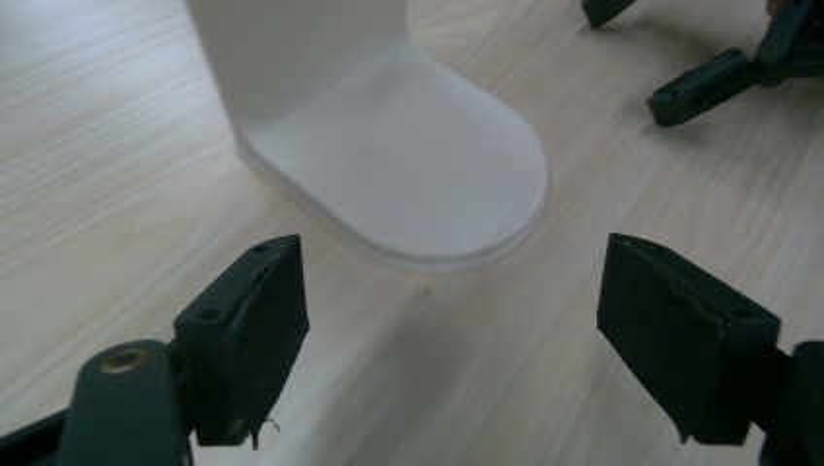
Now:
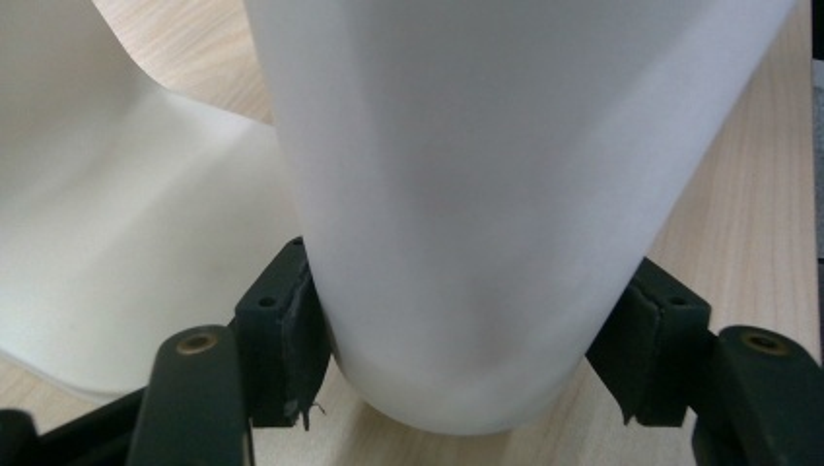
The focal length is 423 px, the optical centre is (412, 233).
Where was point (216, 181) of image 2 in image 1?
[468, 121]
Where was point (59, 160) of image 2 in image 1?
[356, 79]
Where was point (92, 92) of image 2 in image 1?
[386, 35]
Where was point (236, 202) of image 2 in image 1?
[484, 139]
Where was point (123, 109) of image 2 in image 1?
[397, 52]
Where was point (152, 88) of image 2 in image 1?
[416, 41]
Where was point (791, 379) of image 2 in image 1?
out of view
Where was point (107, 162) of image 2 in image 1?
[386, 88]
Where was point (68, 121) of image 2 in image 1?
[369, 52]
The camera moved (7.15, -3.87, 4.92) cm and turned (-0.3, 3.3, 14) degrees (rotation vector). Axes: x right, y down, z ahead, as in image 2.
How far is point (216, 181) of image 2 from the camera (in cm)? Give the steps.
In image 1: (468, 121)
Lens distortion: small
Corrected for the turn = (468, 121) rotated by (0.3, -3.3, -14) degrees = (415, 112)
Parallax in x = 415 - 216 = 199 px
Pixels from centre = 415 - 412 = 3 px
Depth = (focal length * move right - pixels from centre * move ahead) / parallax = (423 * 7.15 - 3 * 4.92) / 199 = (3024.45 - 14.76) / 199 = 3009.69 / 199 = 15.1 cm
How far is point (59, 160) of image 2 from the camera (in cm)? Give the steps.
In image 1: (356, 79)
Lens distortion: small
Corrected for the turn = (356, 79) rotated by (0.3, -3.3, -14) degrees = (295, 96)
Parallax in x = 295 - 59 = 236 px
Pixels from centre = 295 - 412 = -117 px
Depth = (focal length * move right - pixels from centre * move ahead) / parallax = (423 * 7.15 - (-117) * 4.92) / 236 = (3024.45 - (-575.64)) / 236 = 3600.09 / 236 = 15.3 cm
